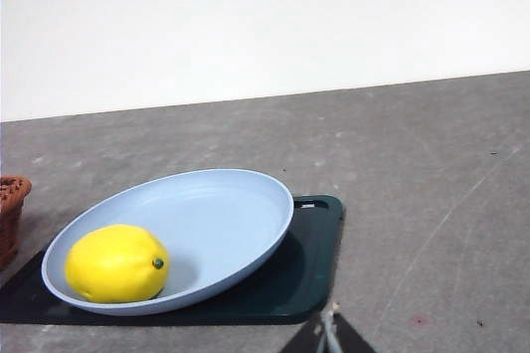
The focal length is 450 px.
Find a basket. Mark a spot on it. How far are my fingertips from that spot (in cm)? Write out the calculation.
Where the fingertips would meet: pixel (329, 344), depth ~ 12.3 cm
Basket: pixel (14, 186), depth ~ 39.4 cm
Forward = object depth - fingertip depth = 39.4 - 12.3 = 27.1 cm
Right of the fingertips ~ -27.4 cm
Down from the fingertips ~ -7.4 cm
Total distance = sqrt(forward**2 + right**2 + down**2) = sqrt(27.1**2 + (-27.4)**2 + (-7.4)**2) = 39.2 cm
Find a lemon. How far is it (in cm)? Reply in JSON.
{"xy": [117, 264], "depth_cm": 29.5}
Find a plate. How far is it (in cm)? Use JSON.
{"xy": [220, 221], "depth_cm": 40.5}
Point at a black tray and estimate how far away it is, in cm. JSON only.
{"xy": [288, 288], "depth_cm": 32.6}
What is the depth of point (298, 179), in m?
0.48
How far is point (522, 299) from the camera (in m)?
0.30
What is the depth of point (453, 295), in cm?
30.6
